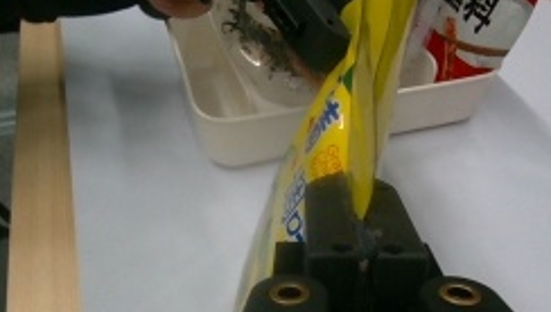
please estimate depth for the point at (493, 23)
[centimetres] Answer in JSON.
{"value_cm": 31.8}

Given the point at (44, 53) and the point at (430, 107), return the one closer to the camera. Answer in JSON.
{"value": "point at (430, 107)"}

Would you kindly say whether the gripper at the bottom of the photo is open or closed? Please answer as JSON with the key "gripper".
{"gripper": "closed"}

From the camera's point of view, which is nearer: the point at (344, 172) or the white tray at (249, 132)? Answer in JSON.
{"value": "point at (344, 172)"}

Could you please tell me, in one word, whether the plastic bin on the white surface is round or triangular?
Rectangular

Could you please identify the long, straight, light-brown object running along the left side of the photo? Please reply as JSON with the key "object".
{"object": "wooden strip"}

What's the range from the camera to the point at (16, 170)? [centimetres] Answer in JSON.
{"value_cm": 35.9}

